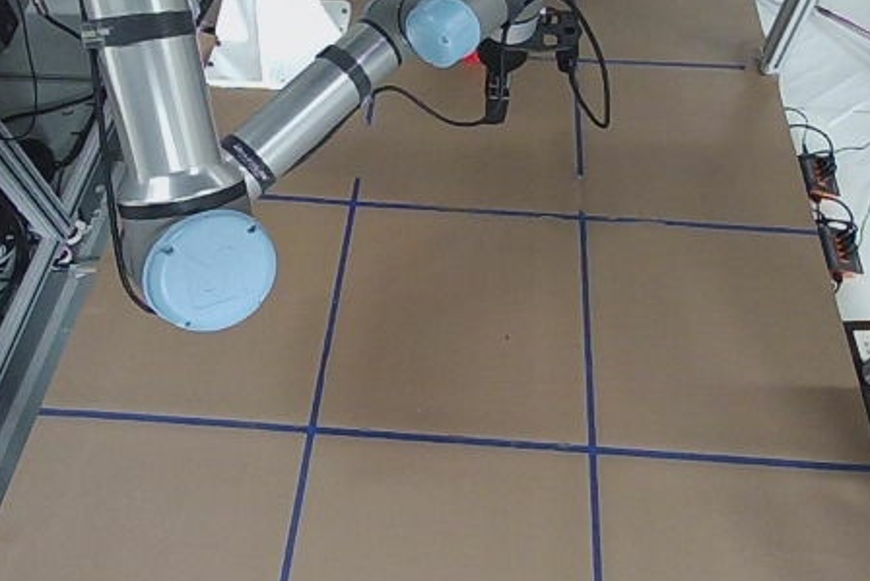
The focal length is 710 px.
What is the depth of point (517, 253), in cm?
119.6
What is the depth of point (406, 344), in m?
1.102
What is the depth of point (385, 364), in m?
1.084
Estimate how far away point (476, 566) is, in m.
0.924
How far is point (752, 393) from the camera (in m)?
1.058
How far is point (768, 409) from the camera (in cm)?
104.6
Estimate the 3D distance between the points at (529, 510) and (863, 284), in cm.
76.7
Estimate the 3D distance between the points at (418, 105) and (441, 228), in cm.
29.9
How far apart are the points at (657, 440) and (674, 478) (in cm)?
5.7
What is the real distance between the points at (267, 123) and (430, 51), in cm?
20.4
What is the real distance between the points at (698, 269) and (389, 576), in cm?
67.8
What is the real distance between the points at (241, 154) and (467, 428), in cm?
50.5
